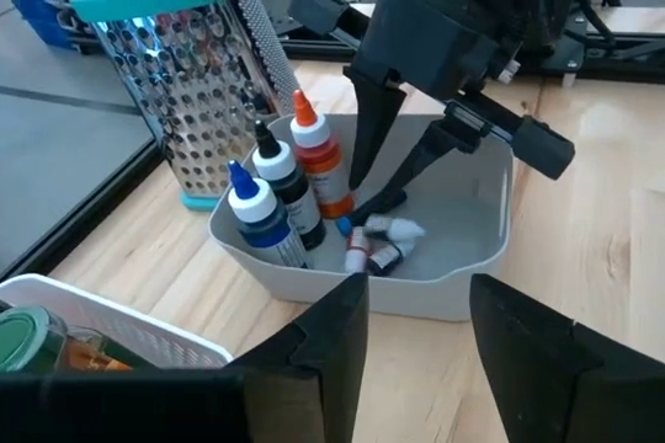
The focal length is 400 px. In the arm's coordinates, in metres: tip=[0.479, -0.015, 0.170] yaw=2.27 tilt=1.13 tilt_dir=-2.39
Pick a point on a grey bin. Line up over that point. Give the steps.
Grey bin: at (296, 277)
Going straight down, the gripper lands: below the picture
Offset right in the picture ≈ -0.083 m
Offset up in the picture ≈ 0.101 m
Picture right, in the arm's axes = (cos(yaw), sin(yaw)) = (cos(2.27), sin(2.27)) = (-0.644, 0.765)
Picture up, in the arm's axes = (-sin(yaw), cos(yaw)) = (-0.765, -0.644)
Move = offset right · picture right + offset up · picture up = -0.083 · (-0.644, 0.765) + 0.101 · (-0.765, -0.644) = (-0.024, -0.129) m
Target = tip + move = (0.479, -0.015) + (-0.024, -0.129) = (0.455, -0.144) m
Distance to move = √((-0.024)² + (-0.129)²) = 0.131 m
Lined up before moving (within 0.02 m)? 0.131 ≥ 0.02, so no
